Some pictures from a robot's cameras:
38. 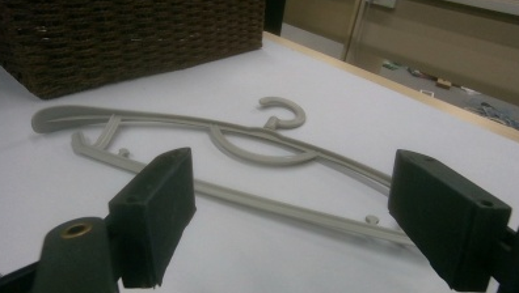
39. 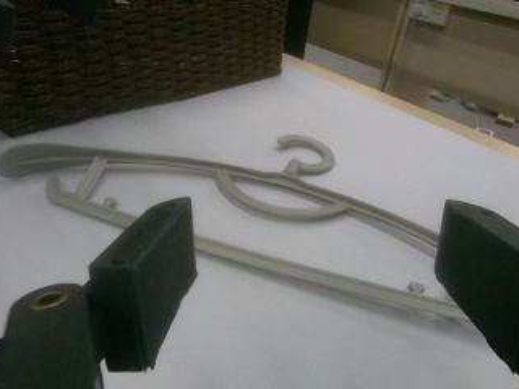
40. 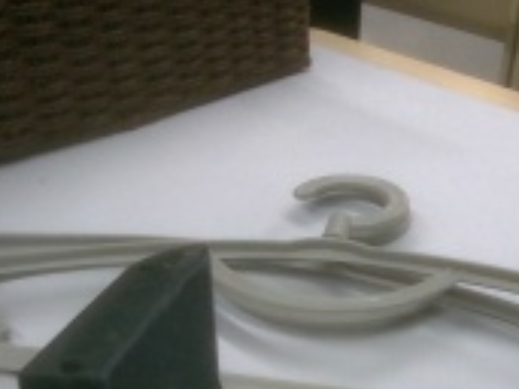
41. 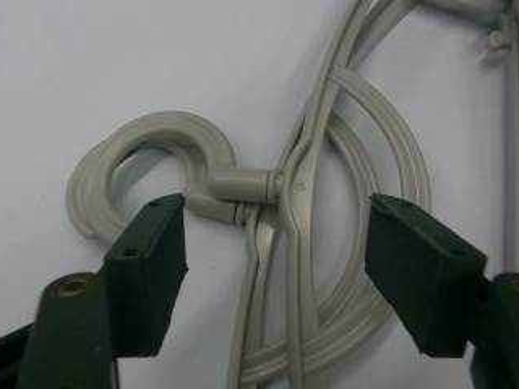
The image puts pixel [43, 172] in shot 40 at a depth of 436 millimetres.
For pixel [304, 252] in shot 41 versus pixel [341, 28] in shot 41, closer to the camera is pixel [304, 252] in shot 41.
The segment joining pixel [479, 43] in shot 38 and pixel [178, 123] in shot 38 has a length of 1542 millimetres.
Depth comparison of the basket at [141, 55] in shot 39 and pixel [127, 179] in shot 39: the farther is the basket at [141, 55] in shot 39.
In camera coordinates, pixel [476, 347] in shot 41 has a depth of 69 millimetres.
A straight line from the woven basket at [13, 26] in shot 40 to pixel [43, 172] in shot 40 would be 85 millimetres long.
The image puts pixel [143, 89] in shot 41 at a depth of 191 millimetres.
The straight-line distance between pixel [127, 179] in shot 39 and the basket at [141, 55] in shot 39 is 165 millimetres.
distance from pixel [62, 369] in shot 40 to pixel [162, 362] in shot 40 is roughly 14 millimetres
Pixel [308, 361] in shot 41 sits 123 millimetres from the camera.
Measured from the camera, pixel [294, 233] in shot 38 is 221 millimetres away.
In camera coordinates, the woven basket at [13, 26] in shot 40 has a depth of 420 millimetres.
